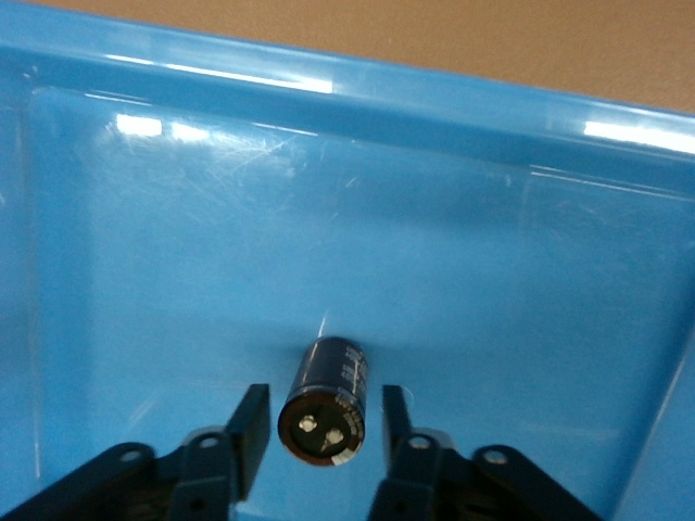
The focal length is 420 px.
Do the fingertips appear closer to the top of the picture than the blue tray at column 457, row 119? No
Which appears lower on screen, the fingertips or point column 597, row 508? Point column 597, row 508
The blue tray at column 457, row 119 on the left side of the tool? No
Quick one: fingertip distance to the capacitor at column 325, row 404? 31 mm
